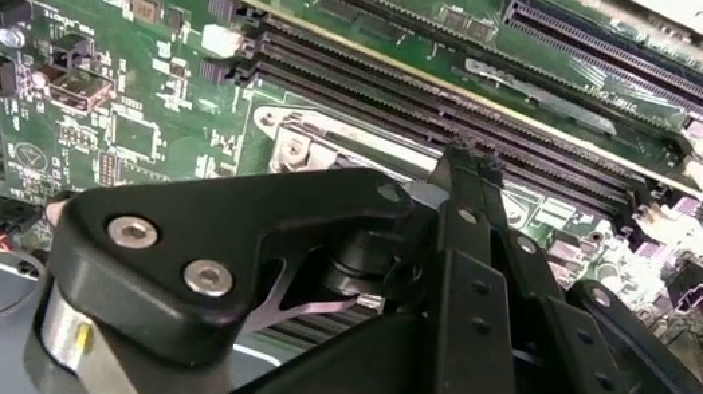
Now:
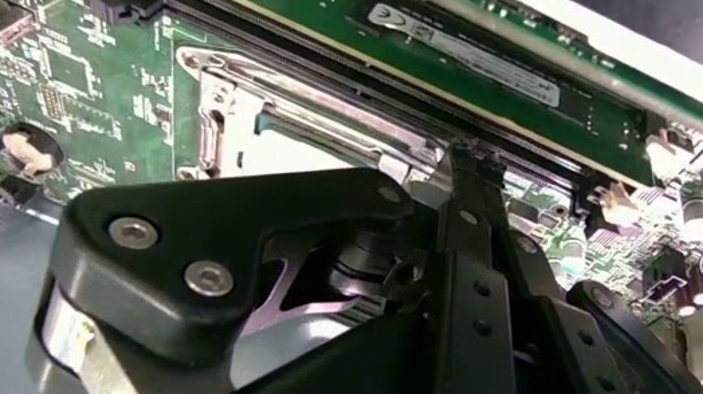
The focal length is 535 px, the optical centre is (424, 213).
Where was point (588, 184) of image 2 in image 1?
[628, 207]
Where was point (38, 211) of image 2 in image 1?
hidden
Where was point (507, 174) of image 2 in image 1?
[552, 206]
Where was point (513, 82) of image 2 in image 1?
[582, 117]
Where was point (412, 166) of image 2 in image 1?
hidden
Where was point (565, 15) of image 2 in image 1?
out of view
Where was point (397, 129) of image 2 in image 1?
hidden
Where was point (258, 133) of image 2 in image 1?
hidden
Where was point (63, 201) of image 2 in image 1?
hidden
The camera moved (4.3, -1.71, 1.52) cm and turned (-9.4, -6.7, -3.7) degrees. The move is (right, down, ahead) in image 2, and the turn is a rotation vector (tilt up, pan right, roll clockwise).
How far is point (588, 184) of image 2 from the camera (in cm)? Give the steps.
Same point in image 1: (628, 207)
Lens distortion: small
With the camera's turn undone = (628, 207) rotated by (9.4, 6.7, 3.7) degrees = (710, 132)
Disparity in x = 710 − 588 = 122 px
Pixels from centre = 710 − 424 = 286 px
Depth = (focal length × move right − pixels from centre × move ahead) ÷ disparity = (535 × 4.3 − 286 × 1.52) ÷ 122 = (2300.5 − 434.72) ÷ 122 = 1865.78 ÷ 122 = 15.3 cm
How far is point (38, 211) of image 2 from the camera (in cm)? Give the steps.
Same point in image 1: hidden, so can't triangulate
Depth by eye ≈ 24.2 cm
